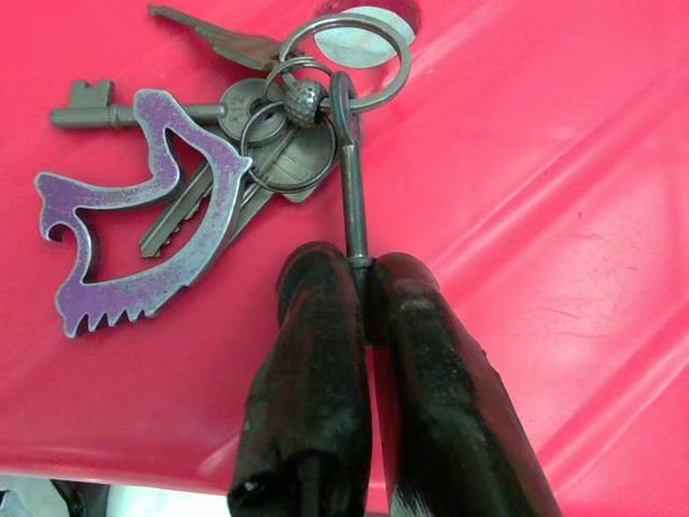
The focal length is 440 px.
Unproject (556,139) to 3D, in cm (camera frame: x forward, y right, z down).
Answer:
(12.3, 6.2, -3.2)

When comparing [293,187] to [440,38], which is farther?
[440,38]

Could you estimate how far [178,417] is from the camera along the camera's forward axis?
10.1 cm

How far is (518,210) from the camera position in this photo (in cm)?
11.8

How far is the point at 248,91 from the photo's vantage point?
0.369ft

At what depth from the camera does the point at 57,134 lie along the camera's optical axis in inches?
4.59

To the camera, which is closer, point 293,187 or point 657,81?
point 293,187

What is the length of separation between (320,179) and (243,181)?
0.019m

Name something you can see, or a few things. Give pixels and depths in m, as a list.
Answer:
- keys (205, 163): 0.111 m
- purple charm (140, 217): 0.112 m

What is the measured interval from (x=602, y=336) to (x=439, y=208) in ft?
0.179

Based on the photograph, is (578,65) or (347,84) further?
(578,65)

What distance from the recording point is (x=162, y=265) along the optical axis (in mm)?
103

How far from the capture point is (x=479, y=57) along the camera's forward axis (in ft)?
0.419

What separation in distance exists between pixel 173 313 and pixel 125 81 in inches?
2.69

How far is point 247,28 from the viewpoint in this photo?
0.125m

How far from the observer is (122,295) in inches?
4.00

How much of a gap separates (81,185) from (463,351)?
9.9cm

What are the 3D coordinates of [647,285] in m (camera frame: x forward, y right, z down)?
(0.116, 0.083, 0.009)
